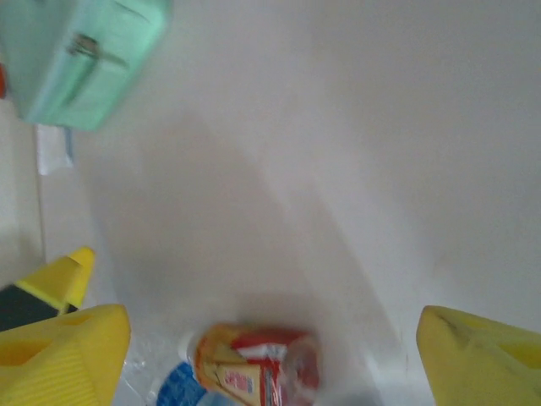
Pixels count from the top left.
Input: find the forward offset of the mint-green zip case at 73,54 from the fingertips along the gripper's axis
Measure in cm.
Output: roughly 31.4 cm
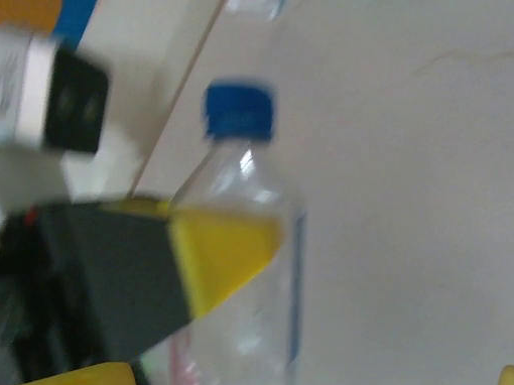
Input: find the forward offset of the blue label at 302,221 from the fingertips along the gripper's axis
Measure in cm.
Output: roughly 24.0 cm
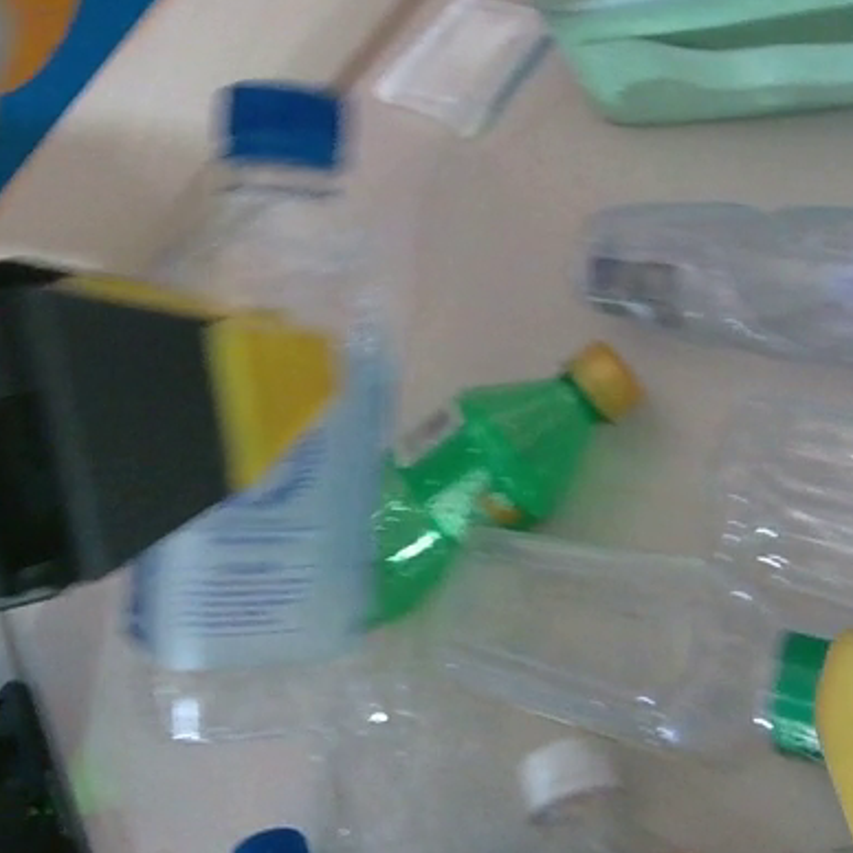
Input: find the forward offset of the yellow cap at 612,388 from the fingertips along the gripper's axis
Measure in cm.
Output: roughly 22.1 cm
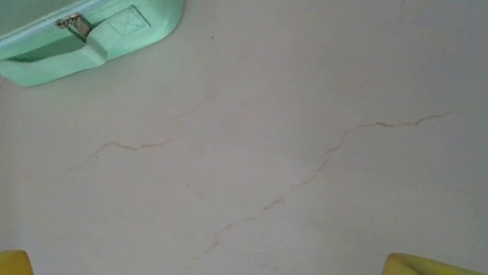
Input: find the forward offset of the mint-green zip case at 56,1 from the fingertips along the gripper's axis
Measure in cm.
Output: roughly 28.0 cm
